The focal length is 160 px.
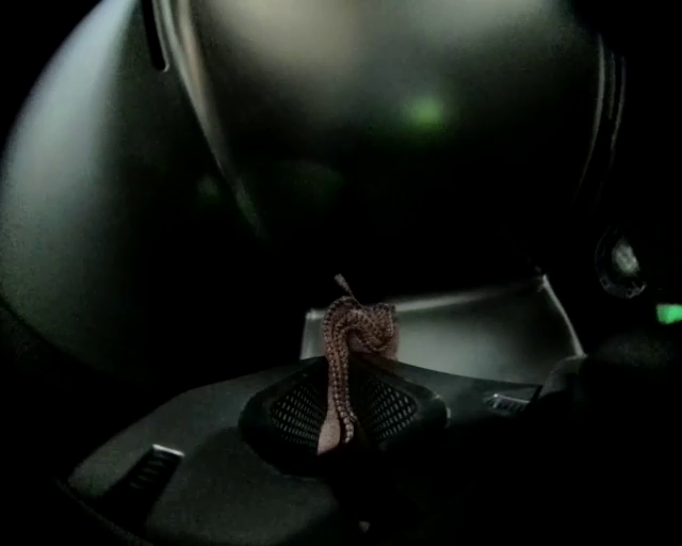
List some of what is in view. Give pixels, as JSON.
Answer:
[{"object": "cloth", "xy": [358, 328]}]

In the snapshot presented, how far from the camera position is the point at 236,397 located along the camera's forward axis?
46 millimetres

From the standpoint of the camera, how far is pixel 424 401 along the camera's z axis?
4.7cm

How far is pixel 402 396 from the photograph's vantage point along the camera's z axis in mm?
56

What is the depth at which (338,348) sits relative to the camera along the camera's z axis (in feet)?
0.348

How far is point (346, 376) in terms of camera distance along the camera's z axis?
0.333 ft

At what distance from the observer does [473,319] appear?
0.117 m
